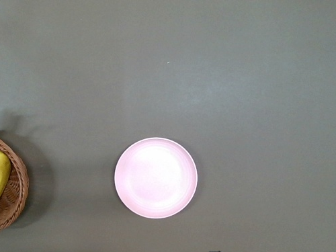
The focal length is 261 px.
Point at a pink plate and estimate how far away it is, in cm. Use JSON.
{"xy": [156, 178], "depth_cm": 63.0}
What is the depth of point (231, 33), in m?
0.584
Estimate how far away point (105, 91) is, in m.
0.612
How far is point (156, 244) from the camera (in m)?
0.667
